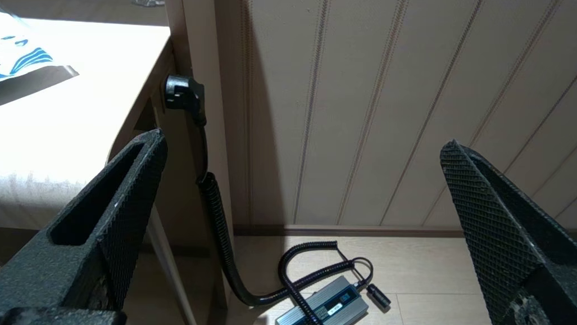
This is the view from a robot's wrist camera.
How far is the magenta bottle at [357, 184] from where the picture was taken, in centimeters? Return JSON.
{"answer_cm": null}

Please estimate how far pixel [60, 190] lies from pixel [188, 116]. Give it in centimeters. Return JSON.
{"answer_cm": 19.7}

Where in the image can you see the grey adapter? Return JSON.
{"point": [320, 311]}

